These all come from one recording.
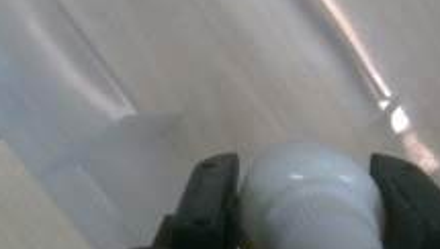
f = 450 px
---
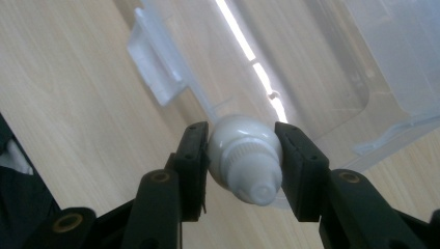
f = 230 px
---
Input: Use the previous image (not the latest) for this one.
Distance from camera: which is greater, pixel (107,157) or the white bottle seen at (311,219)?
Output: pixel (107,157)
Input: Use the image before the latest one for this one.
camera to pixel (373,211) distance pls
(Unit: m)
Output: 0.086
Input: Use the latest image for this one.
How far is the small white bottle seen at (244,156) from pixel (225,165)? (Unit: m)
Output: 0.008
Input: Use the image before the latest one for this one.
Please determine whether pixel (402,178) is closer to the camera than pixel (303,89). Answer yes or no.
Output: Yes.
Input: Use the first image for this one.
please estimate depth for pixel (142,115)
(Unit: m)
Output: 0.212
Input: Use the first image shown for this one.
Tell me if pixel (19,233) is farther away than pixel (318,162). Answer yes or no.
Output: Yes.
